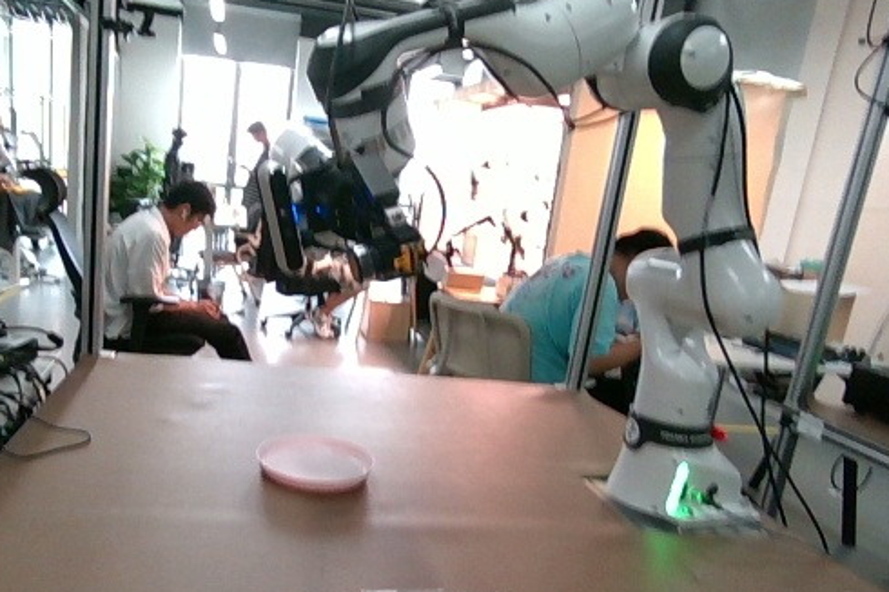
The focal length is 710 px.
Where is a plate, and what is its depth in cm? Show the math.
Location: (320, 463)
Edge pixels: (260, 464), (371, 464)
Apparent size = 371 - 260 = 111 px
Physical size ~ 17.5 cm
Distance = focal length * physical size / apparent size = 710 * 17.5 / 111 = 111.9 cm
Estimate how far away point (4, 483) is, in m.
0.937
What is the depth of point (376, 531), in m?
0.926
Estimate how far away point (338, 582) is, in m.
0.800
